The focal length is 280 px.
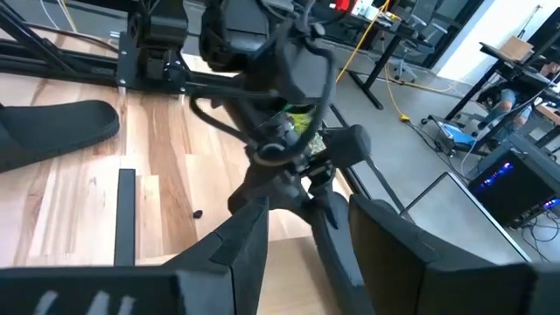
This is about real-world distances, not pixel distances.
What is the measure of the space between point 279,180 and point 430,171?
2804mm

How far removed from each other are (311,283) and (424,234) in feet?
1.02

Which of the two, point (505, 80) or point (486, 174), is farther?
point (505, 80)

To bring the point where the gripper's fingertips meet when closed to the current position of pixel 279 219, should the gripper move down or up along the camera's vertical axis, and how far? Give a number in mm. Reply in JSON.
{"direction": "down", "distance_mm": 70}

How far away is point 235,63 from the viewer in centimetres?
32.5

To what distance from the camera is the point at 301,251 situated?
14.90 inches

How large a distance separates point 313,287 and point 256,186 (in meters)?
0.15

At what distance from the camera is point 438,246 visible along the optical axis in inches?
2.63

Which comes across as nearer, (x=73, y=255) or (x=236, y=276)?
(x=236, y=276)

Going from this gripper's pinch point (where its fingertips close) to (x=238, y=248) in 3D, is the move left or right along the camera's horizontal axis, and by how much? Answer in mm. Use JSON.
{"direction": "left", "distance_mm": 21}

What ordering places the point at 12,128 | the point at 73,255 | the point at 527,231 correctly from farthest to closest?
1. the point at 527,231
2. the point at 12,128
3. the point at 73,255

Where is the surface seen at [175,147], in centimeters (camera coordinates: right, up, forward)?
(-18.9, 1.8, 48.4)

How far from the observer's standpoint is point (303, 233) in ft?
1.32

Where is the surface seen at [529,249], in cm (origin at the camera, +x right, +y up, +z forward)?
(200.8, -76.0, 230.6)

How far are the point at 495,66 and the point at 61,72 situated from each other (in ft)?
12.46

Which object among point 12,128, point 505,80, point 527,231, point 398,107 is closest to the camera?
point 12,128

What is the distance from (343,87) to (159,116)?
3152mm

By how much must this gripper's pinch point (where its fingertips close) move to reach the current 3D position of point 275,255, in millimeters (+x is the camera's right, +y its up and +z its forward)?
(-24, -106, 251)

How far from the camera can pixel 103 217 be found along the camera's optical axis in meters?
0.35

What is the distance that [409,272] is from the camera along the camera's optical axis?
64mm

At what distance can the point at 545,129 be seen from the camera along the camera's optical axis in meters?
2.72

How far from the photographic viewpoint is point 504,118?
2859mm

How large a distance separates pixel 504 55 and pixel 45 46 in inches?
140.58

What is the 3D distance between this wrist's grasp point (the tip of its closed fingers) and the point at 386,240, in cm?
3.8

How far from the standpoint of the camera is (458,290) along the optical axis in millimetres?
49

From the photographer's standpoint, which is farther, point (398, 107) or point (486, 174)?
point (398, 107)

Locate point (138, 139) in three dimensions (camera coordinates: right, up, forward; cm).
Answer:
(-24.3, 3.0, 46.5)
